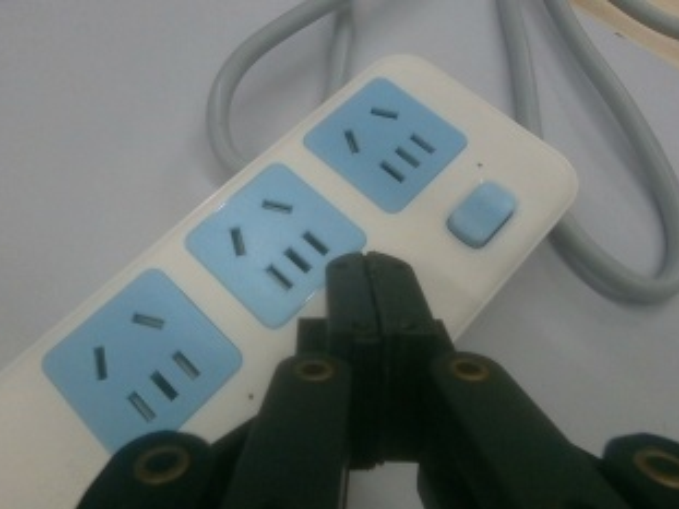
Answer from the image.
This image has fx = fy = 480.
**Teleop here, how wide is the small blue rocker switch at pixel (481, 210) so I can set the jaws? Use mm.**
Approx. 12 mm

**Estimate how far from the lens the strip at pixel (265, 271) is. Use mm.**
Approx. 116 mm

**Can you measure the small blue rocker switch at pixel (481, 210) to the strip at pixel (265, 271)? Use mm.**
Approx. 57 mm

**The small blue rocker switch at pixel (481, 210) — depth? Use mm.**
Approx. 122 mm

